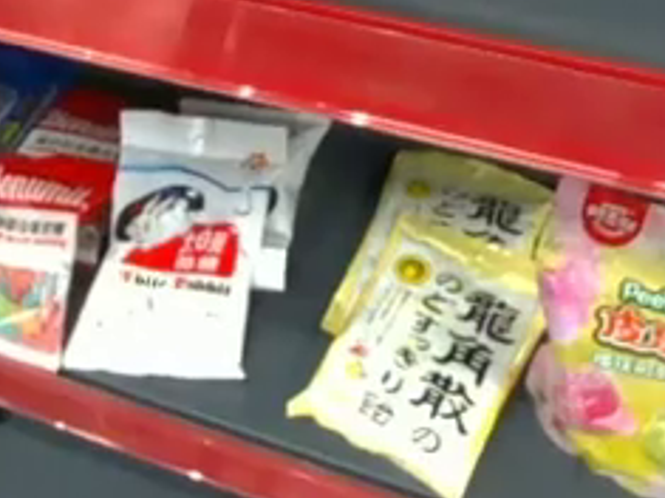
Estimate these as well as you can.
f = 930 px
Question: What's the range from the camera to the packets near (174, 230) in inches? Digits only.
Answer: 28.4

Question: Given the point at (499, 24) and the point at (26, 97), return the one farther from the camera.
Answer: point at (26, 97)

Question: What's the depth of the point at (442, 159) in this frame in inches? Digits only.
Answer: 31.4

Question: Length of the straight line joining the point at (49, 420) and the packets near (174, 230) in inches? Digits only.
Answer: 6.9

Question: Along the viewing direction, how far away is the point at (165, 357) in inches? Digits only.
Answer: 27.3

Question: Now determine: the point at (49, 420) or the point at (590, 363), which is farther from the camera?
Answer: point at (49, 420)

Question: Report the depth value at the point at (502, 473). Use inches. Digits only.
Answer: 25.8

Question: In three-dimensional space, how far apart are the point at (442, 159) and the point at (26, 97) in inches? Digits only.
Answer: 15.1

